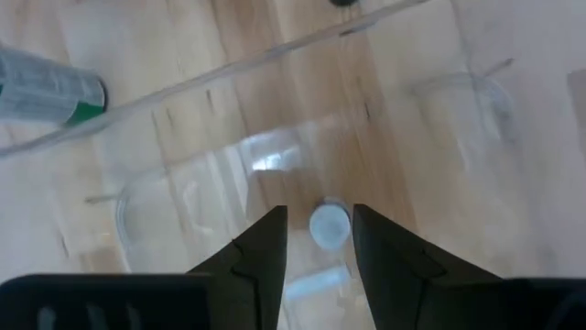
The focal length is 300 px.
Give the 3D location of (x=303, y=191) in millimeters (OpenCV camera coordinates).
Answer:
(5, 13, 166)

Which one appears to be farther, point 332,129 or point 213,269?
point 332,129

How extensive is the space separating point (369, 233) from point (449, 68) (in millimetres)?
114

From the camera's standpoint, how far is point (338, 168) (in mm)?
163

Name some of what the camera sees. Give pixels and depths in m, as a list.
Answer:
- small bottle [329, 225]: 0.146 m

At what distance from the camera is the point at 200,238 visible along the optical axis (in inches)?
6.92

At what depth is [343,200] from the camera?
0.163 meters

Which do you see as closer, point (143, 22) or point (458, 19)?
point (458, 19)

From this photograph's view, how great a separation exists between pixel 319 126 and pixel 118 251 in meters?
0.146

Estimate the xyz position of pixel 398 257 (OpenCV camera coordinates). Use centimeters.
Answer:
(2.4, 2.1, 6.9)

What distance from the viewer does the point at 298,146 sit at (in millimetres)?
165

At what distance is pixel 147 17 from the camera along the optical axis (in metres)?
0.174

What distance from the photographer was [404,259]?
0.218ft

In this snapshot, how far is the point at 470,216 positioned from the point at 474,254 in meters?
0.020

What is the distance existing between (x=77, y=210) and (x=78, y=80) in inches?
3.23

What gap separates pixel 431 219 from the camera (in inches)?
6.20

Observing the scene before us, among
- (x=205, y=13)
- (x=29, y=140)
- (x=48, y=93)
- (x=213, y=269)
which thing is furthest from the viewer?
(x=29, y=140)

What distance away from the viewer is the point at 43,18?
7.20 inches
